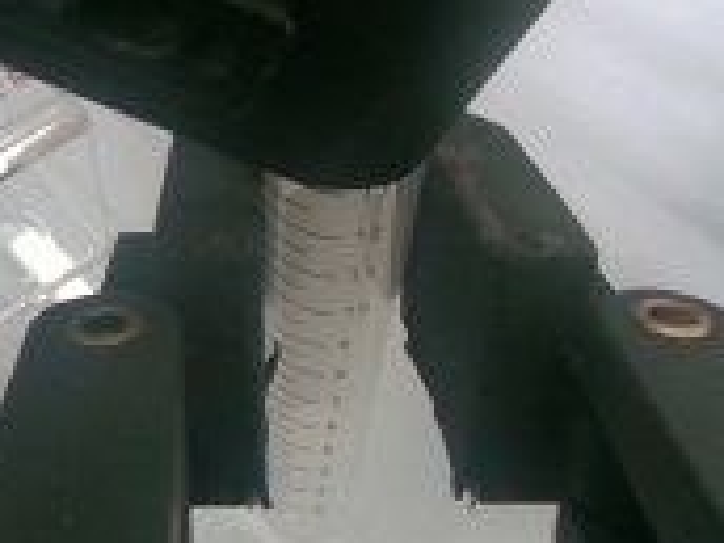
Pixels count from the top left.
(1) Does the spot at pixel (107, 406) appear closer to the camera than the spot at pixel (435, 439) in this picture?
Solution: yes
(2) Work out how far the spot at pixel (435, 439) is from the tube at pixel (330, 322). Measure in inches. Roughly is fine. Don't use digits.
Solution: four inches
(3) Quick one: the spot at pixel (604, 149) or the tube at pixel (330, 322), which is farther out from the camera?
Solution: the spot at pixel (604, 149)
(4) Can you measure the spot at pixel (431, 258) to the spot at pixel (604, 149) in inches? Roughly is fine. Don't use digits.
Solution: seven inches
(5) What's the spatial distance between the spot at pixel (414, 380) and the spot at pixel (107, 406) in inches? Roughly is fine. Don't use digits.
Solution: six inches
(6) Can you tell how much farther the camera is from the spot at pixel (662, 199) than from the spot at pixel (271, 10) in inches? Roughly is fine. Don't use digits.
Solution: eight inches
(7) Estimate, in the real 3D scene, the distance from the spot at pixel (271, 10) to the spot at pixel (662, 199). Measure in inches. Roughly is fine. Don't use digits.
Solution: eight inches
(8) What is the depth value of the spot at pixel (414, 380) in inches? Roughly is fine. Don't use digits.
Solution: eight inches
